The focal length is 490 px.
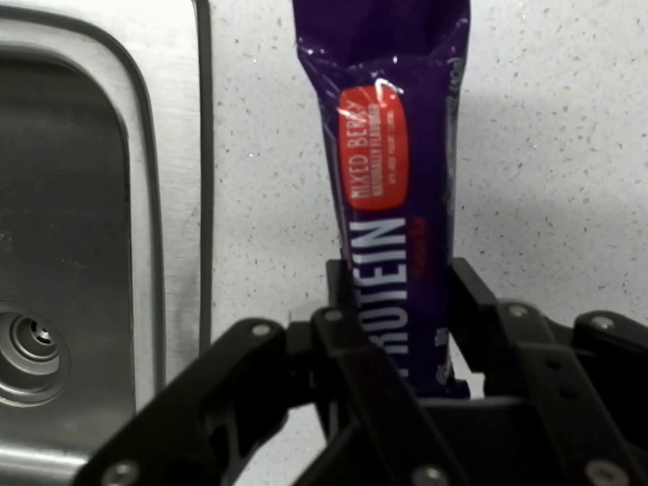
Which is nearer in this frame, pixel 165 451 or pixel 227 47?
pixel 165 451

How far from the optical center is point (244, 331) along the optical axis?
12.1cm

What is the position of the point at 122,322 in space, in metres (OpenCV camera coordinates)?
(-0.189, 0.074, 0.456)

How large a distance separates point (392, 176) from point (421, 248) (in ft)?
0.079

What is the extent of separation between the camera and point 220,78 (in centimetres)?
25.9

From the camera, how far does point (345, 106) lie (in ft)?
0.432

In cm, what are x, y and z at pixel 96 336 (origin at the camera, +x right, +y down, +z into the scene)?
(-21.7, 8.9, 46.4)

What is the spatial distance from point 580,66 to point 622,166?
5.8cm

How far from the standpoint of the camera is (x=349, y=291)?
0.487 feet

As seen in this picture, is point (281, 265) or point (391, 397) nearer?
point (391, 397)

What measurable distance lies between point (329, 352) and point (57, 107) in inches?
14.85

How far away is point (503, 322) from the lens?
120 millimetres

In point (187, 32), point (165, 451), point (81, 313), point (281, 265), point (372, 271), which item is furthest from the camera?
point (81, 313)

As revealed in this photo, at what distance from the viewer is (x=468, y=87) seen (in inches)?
10.03

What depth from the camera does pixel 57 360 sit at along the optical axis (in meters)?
0.498

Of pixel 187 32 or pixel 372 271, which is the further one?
pixel 187 32

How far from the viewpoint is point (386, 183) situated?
139mm

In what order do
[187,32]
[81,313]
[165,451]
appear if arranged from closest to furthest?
[165,451] → [187,32] → [81,313]

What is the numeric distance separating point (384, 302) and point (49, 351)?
0.470 metres

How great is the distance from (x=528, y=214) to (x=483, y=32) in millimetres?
99

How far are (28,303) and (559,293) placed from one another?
1.476ft

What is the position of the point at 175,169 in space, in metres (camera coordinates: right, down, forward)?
(-0.083, -0.041, 0.273)

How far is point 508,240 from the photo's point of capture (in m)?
0.280
